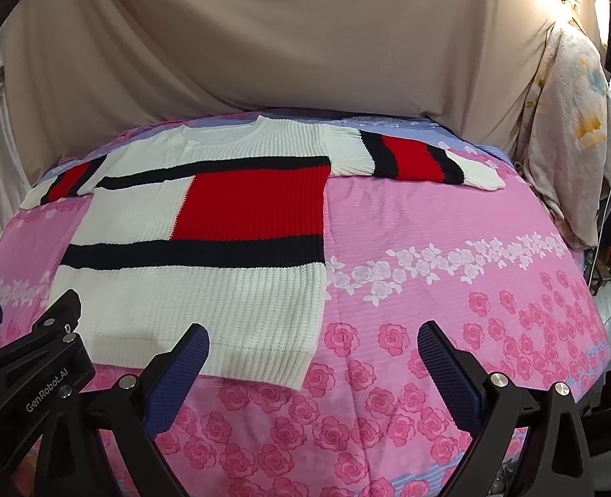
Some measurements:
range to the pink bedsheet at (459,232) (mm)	368
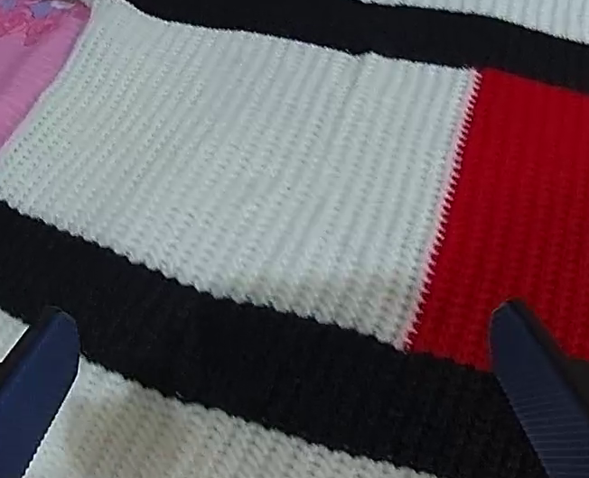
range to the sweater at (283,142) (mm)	256
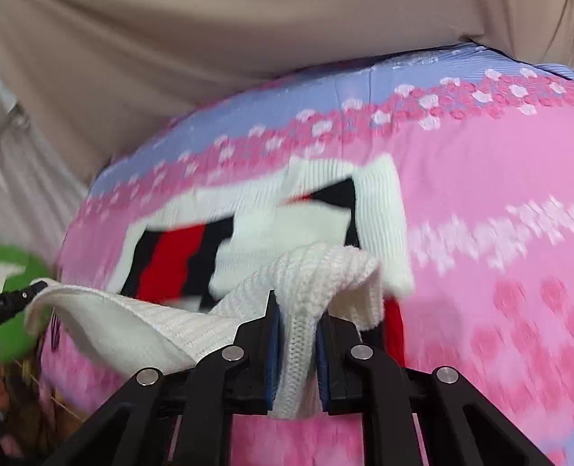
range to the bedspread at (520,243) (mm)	223
